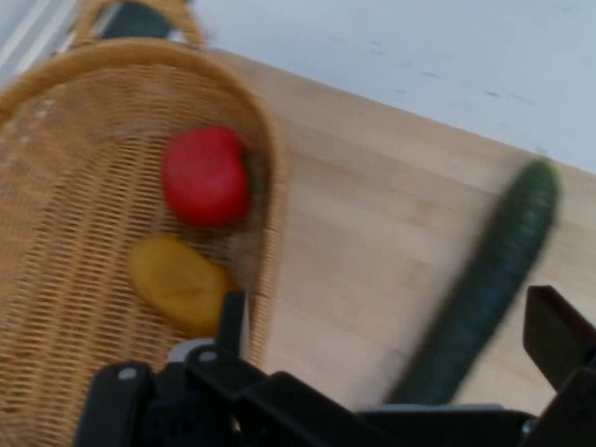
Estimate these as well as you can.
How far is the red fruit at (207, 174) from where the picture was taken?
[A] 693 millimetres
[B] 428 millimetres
B

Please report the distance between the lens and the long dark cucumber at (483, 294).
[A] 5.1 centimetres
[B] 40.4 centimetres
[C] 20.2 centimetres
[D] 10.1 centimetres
B

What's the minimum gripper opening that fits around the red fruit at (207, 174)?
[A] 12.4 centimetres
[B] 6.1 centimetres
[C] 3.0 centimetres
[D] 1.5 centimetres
B

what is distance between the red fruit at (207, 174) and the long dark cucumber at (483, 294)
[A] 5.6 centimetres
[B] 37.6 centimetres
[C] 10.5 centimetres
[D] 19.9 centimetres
D

